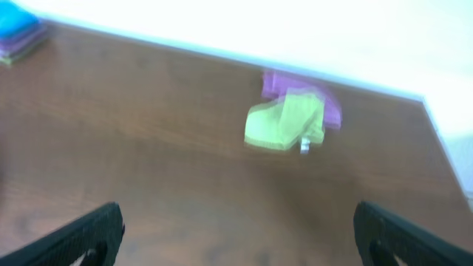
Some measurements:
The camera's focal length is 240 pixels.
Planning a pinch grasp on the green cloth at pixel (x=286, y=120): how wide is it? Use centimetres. Around 12.0 cm.
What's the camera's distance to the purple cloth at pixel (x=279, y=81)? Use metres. Around 0.648 m.
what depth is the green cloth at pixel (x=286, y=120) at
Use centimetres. Around 56.8 cm.
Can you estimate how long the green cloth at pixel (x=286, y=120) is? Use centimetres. Around 19.0 cm.
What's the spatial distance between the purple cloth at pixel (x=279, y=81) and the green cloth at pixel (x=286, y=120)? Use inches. Around 5.3 in.
